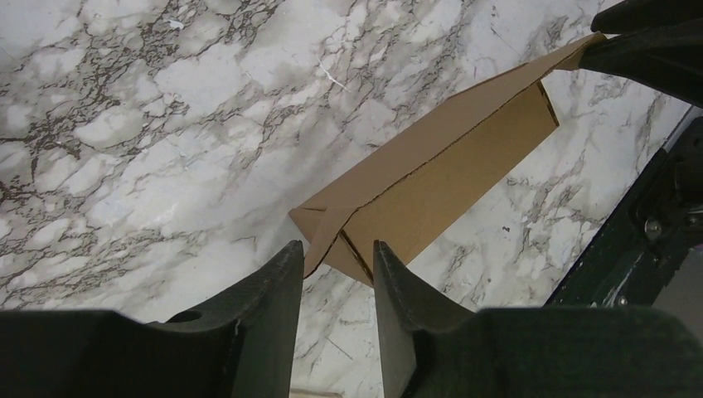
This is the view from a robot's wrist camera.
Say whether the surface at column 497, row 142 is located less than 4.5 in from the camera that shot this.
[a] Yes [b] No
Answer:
[b] No
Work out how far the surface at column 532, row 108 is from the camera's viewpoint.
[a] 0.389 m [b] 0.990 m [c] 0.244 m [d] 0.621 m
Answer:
[c] 0.244 m
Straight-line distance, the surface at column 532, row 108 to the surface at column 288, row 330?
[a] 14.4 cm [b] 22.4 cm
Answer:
[b] 22.4 cm
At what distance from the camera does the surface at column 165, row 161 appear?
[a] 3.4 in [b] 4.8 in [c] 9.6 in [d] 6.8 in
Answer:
[c] 9.6 in
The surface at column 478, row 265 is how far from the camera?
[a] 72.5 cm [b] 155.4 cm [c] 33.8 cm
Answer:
[c] 33.8 cm
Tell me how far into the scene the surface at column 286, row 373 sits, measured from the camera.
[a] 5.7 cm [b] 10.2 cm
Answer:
[b] 10.2 cm
